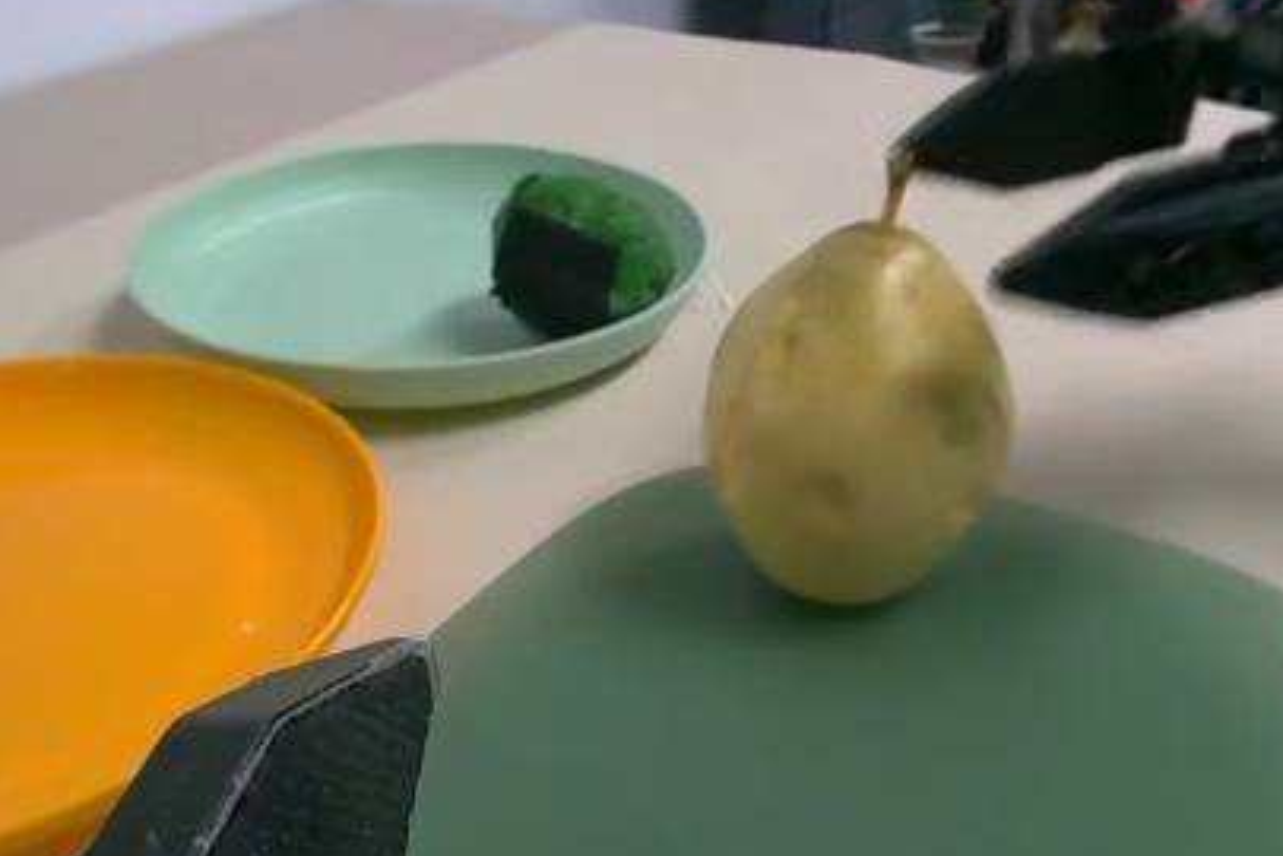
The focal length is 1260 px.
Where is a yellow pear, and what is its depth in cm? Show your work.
Location: (856, 401)
Edges: (765, 282), (946, 554)
Size in the image = sqrt((946 - 765)**2 + (554 - 282)**2) = 327 px
Actual size ~ 7.1 cm
Distance from the camera = focal length * actual size / size in the image = 1260 * 7.1 / 327 = 27.4 cm
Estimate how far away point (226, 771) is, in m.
0.071
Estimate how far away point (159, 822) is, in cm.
6.8
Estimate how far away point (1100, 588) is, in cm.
30.7
